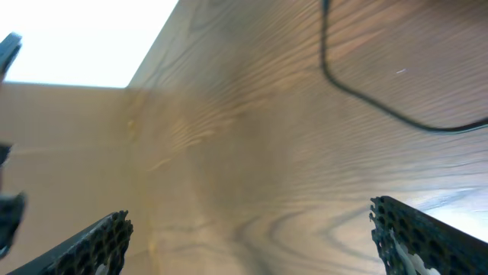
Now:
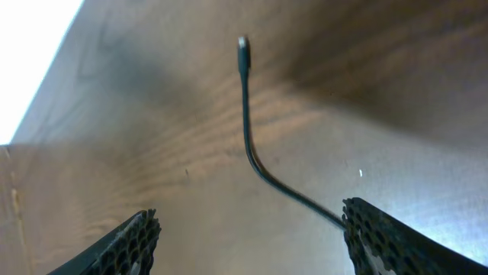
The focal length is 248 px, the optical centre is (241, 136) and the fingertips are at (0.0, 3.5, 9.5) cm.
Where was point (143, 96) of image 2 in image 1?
[244, 36]
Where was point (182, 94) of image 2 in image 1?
[275, 31]
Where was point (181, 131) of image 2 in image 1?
[272, 58]
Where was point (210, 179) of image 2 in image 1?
[292, 90]
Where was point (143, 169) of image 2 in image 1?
[239, 89]
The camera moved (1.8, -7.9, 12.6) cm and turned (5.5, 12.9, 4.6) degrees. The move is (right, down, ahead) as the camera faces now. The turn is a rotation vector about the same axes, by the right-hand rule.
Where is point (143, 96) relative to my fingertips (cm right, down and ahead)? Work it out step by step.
Match in image 1: (244, 36)
Lens distortion: small
Without the rotation = (244, 36) rotated by (-5.5, -12.9, -4.6) degrees = (181, 63)
Disparity in x = 181 - 143 = 38 px
Pixels from centre = 181 - 241 = -60 px
Depth = (focal length * move right - pixels from centre * move ahead) / disparity = (248 * 1.8 - (-60) * 12.6) / 38 = (446.4 - (-756)) / 38 = 1202.4 / 38 = 31.6 cm
Right of the camera = (x - centre x) * depth / focal length = (143 - 241) * 31.6 / 248 = -12.5 cm
Down from the camera = (y - centre y) * depth / focal length = (96 - 136) * 31.6 / 248 = -5.1 cm
Offset = (right, down, depth) - fingertips = (-12.5, -5.1, 31.6) - (0.0, 3.5, 9.5) = (-12.5, -8.6, 22.1) cm
Between the fingers? no
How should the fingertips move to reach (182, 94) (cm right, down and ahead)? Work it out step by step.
Match in image 1: (275, 31)
Lens distortion: small
Without the rotation = (275, 31) rotated by (-5.5, -12.9, -4.6) degrees = (211, 58)
Disparity in y = 58 - 94 = -36 px
Pixels from centre = 58 - 136 = -78 px
Depth = (focal length * move down - pixels from centre * move ahead) / disparity = (248 * (-7.9) - (-78) * 12.6) / (-36) = (-1959.2 - (-982.8)) / (-36) = -976.4 / (-36) = 27.1 cm
Right of the camera = (x - centre x) * depth / focal length = (182 - 241) * 27.1 / 248 = -6.4 cm
Down from the camera = (y - centre y) * depth / focal length = (94 - 136) * 27.1 / 248 = -4.6 cm
Offset = (right, down, depth) - fingertips = (-6.4, -4.6, 27.1) - (0.0, 3.5, 9.5) = (-6.4, -8.1, 17.6) cm
Between the fingers? no
